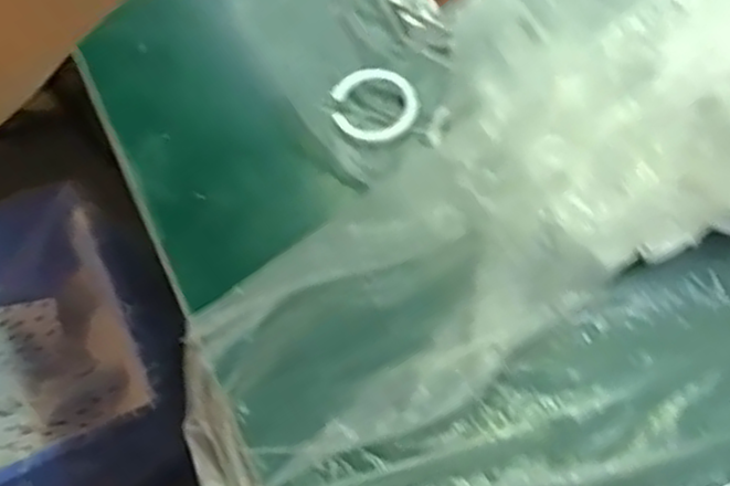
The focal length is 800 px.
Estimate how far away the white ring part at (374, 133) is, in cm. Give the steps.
Opposite edges: (331, 111), (420, 111)
Physical span ≈ 5.4 cm
Apparent span = 420 - 331 = 89 px
Distance = focal length × physical span / apparent span = 800 × 5.4 / 89 = 48.5 cm
